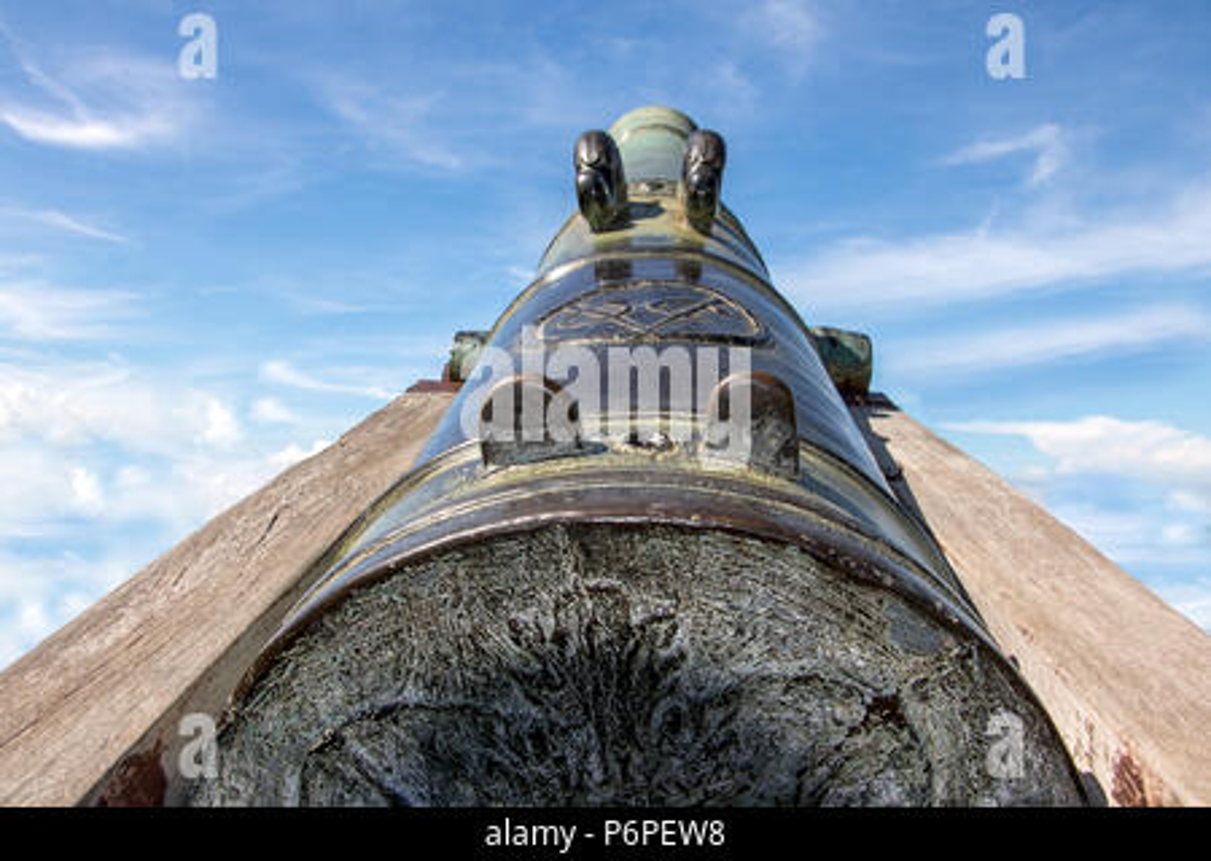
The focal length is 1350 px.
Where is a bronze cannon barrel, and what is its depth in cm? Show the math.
Position in the image: (641, 560)
Opposite edges: (294, 609), (924, 536)
Apparent size = √((924 − 294)² + (609 − 536)²) = 634 px
True size ≈ 33.0 cm
Distance from the camera = focal length × true size ÷ apparent size = 1350 × 33.0 ÷ 634 = 70.3 cm
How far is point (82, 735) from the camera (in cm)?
92.9
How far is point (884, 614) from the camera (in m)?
0.679
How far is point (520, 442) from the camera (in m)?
0.763
